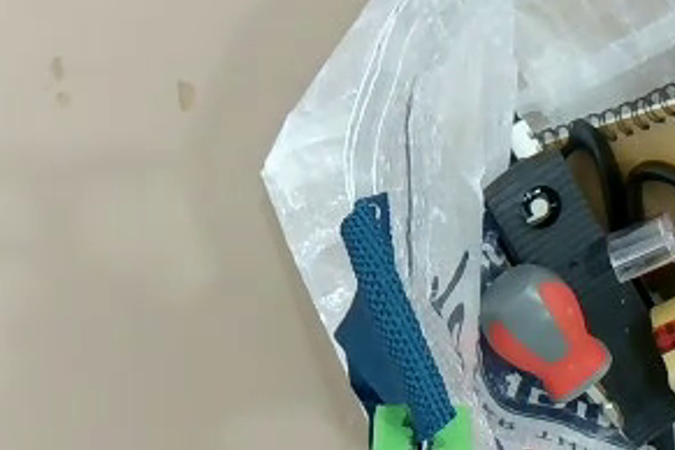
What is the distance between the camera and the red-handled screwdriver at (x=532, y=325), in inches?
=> It's 9.9 in away.
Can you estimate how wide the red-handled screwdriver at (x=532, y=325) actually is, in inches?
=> Roughly 1.1 in.
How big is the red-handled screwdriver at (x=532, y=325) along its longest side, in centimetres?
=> around 4.5 cm
